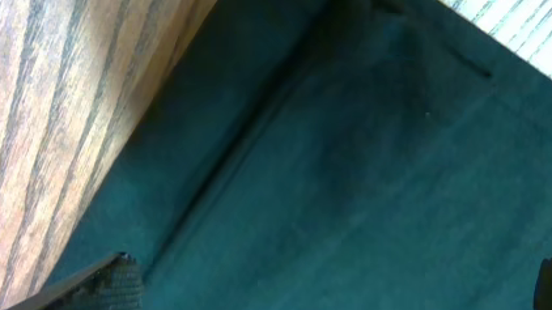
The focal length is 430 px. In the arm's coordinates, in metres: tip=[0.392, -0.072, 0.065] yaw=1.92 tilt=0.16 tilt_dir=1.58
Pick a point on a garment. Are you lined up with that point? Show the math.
Garment: pixel (360, 170)
Where the gripper would land: (310, 128)
Gap right in the picture: about 0.019 m
Gap up in the picture: about -0.020 m
Picture right, in the arm's axes = (cos(yaw), sin(yaw)) = (cos(1.92), sin(1.92)) = (-0.342, 0.940)
Picture up, in the arm's axes = (-sin(yaw), cos(yaw)) = (-0.940, -0.342)
Move = gap right * picture right + gap up * picture up = 0.019 * (-0.342, 0.940) + (-0.020) * (-0.940, -0.342) = (0.012, 0.025) m
New position = tip + move = (0.392, -0.072) + (0.012, 0.025) = (0.404, -0.047) m
Length of the move = sqrt(0.012^2 + 0.025^2) = 0.028 m
Lined up (within 0.02 m)? 0.028 >= 0.02, so no
